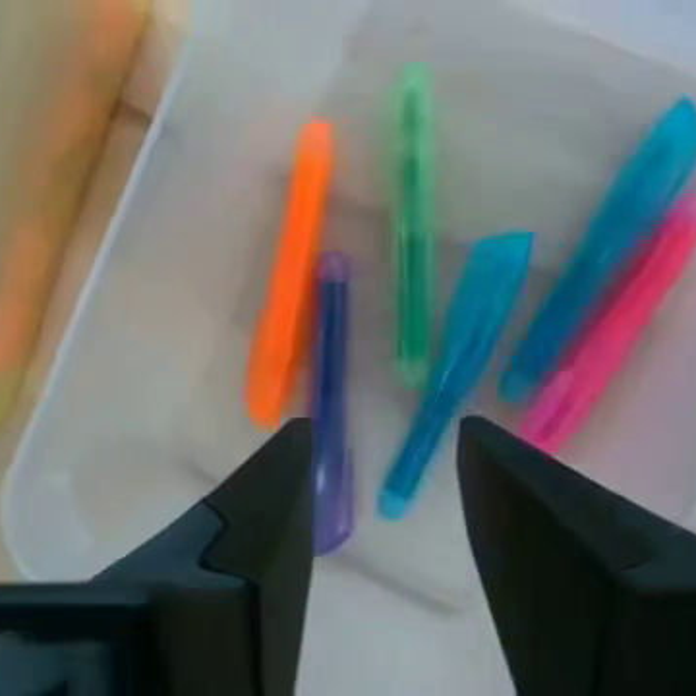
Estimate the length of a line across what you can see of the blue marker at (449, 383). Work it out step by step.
Physical size ≈ 8.9 cm
Edges: (395, 519), (510, 233)
Size in pixels = √((510 - 395)² + (519 - 233)²) = 308 px
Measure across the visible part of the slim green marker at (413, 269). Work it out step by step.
Physical size ≈ 9.2 cm
Edges: (413, 64), (413, 387)
Size in pixels = 387 - 64 = 323 px
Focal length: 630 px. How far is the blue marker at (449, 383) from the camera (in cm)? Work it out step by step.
Distance from the camera = focal length × physical size / size in pixels = 630 × 8.9 / 308 = 18.2 cm
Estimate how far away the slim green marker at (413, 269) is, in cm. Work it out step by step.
Distance from the camera = focal length × physical size / size in pixels = 630 × 9.2 / 323 = 17.9 cm
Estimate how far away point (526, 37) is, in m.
0.173
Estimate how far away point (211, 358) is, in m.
0.198
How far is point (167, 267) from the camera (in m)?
0.200
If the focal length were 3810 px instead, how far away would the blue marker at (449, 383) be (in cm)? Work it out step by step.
Distance from the camera = focal length × physical size / size in pixels = 3810 × 8.9 / 308 = 110.1 cm
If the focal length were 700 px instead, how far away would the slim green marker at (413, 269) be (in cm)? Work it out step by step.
Distance from the camera = focal length × physical size / size in pixels = 700 × 9.2 / 323 = 19.9 cm
